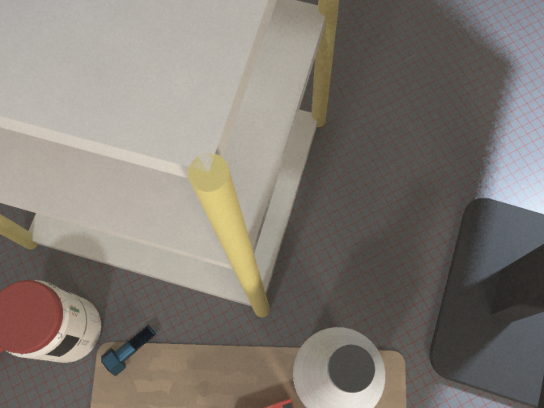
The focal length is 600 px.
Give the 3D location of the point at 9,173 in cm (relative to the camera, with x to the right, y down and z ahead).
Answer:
(-22.1, -2.6, 50.8)

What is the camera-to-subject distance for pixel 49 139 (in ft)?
0.957

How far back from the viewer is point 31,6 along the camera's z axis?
296 mm

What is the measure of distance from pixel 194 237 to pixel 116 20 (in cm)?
22.6

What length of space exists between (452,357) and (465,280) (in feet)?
0.293

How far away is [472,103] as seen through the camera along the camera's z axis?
771 millimetres

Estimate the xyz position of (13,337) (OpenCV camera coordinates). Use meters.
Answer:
(-0.245, 0.127, 0.574)

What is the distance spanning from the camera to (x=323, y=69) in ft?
2.073

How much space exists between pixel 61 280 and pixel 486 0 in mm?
664

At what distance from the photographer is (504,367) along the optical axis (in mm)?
663

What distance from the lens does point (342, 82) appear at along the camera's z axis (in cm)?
78.7

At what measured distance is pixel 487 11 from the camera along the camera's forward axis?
0.811 m

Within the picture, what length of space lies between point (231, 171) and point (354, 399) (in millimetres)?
205

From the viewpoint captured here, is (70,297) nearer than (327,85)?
Yes

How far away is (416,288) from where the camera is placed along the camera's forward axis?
0.703 m

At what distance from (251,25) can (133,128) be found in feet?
0.246

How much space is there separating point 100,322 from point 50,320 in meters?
0.124

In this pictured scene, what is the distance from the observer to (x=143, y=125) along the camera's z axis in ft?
0.902

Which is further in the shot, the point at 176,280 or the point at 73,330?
the point at 176,280

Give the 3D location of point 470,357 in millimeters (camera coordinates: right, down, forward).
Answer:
(221, 171, 668)
